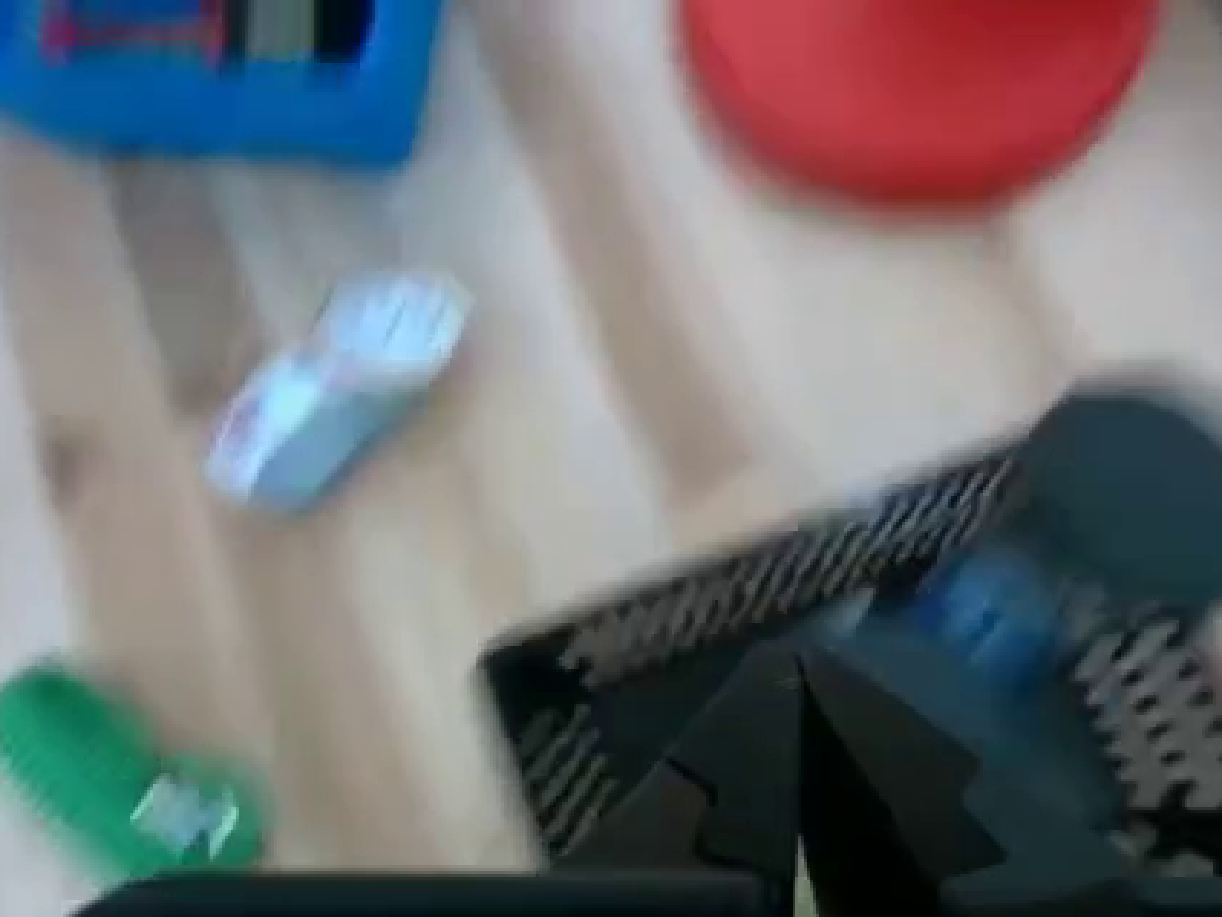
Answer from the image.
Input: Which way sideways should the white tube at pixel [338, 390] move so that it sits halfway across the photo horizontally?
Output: right
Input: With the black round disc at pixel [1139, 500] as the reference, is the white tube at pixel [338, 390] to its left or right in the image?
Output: left
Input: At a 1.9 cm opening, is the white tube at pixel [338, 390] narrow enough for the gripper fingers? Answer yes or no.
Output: no
